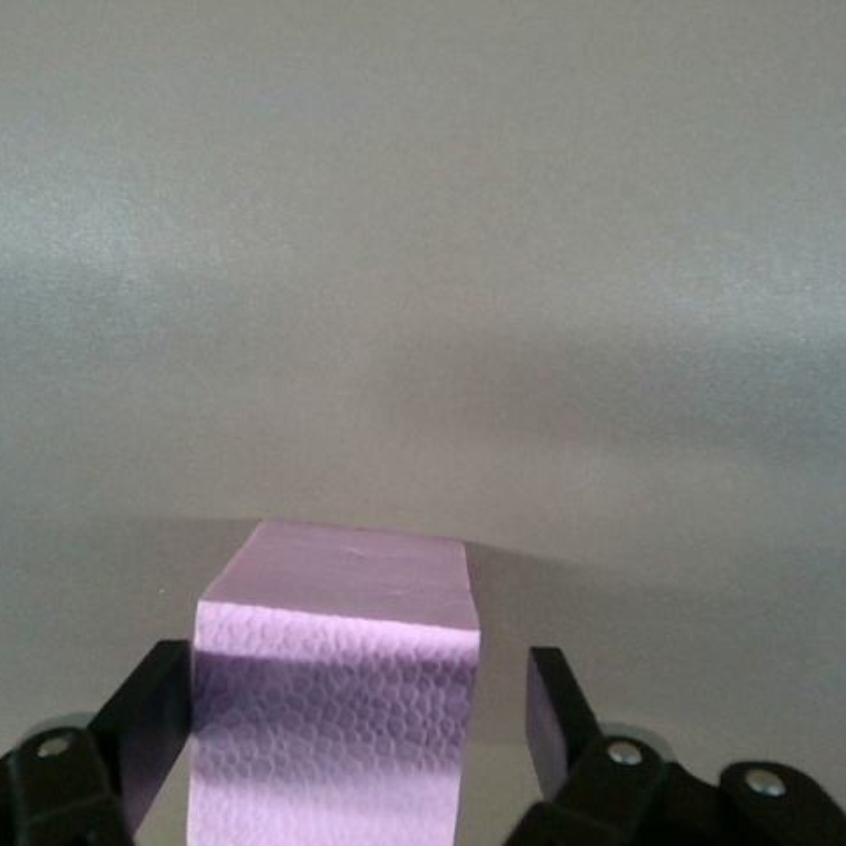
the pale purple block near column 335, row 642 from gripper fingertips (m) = 0.030
